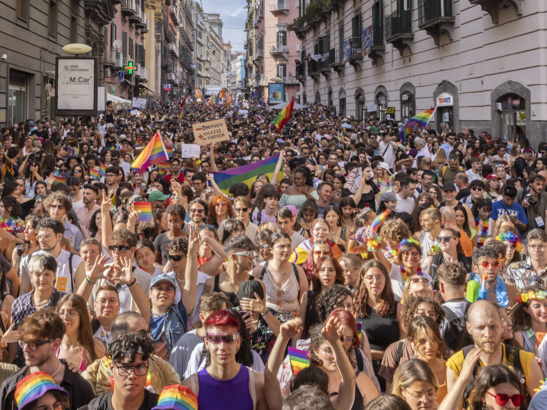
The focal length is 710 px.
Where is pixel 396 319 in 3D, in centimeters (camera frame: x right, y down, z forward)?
(98, 91, 581)

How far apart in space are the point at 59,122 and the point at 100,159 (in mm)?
12248

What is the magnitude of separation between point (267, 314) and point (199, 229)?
6.22 feet

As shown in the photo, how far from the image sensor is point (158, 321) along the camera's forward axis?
5413 millimetres

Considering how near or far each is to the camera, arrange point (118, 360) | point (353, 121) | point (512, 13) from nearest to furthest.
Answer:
point (118, 360) → point (512, 13) → point (353, 121)

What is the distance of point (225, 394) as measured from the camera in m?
4.06

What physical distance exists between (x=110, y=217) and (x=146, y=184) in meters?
3.17

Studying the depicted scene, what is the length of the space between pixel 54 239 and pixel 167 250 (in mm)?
1054

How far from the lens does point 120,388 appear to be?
3.84m

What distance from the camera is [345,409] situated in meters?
4.41

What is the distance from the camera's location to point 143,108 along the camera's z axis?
4856cm

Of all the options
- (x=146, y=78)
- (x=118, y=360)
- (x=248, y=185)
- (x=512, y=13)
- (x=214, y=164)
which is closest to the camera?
(x=118, y=360)

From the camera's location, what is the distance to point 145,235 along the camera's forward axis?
7.18m

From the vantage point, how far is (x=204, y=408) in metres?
4.00

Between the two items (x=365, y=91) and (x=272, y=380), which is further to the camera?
(x=365, y=91)

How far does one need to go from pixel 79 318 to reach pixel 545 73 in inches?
646

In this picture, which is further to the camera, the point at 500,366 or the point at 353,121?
the point at 353,121

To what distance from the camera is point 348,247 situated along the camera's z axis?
8.13 metres

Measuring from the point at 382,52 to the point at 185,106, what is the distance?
22.4 meters

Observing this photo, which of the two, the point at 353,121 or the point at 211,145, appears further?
the point at 353,121

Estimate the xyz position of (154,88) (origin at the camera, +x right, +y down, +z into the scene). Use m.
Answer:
(-12.47, -12.16, 73.11)

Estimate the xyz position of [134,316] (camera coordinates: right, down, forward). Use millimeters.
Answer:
(-883, 701, 4459)

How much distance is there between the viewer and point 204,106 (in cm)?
6752
